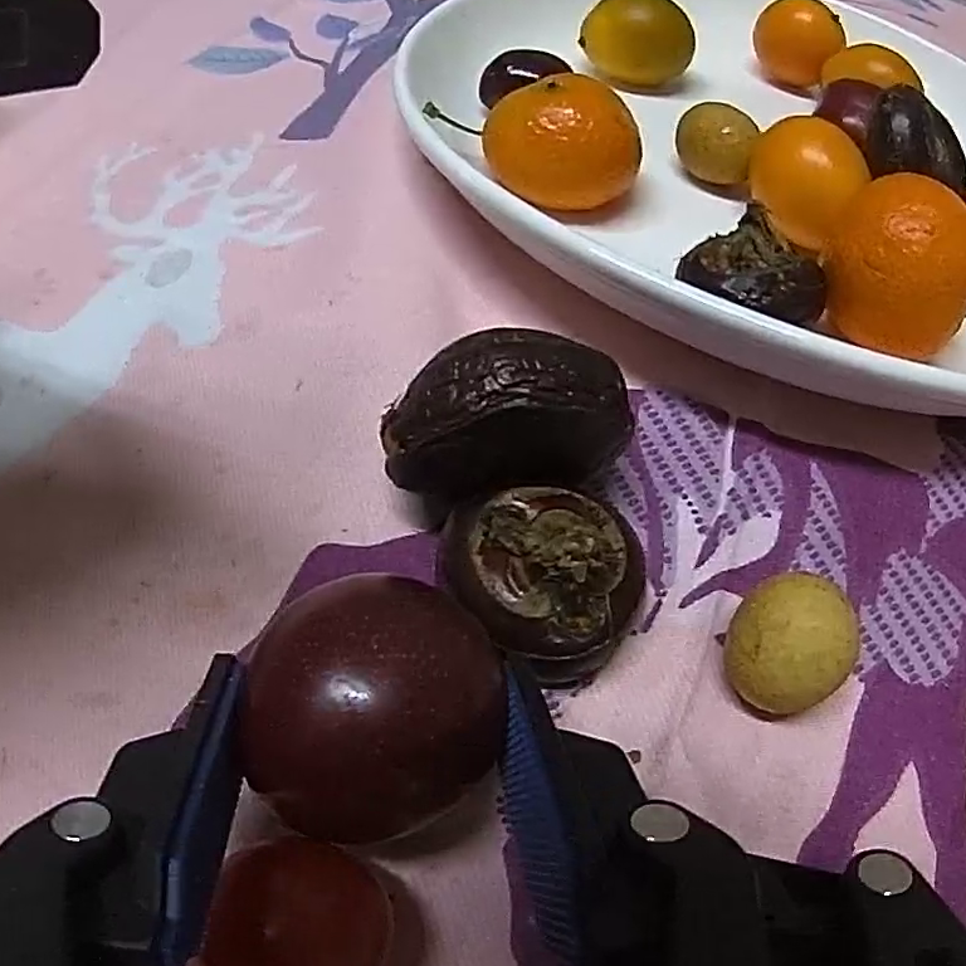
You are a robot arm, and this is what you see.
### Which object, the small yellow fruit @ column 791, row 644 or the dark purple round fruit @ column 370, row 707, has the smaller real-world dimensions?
the small yellow fruit

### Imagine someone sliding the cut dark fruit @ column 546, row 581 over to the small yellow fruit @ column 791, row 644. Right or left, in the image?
right

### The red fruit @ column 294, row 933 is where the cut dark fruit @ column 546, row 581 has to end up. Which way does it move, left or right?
left

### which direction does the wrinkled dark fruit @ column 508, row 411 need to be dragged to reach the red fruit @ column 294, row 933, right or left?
left

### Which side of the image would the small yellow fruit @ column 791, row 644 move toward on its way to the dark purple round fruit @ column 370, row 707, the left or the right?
left

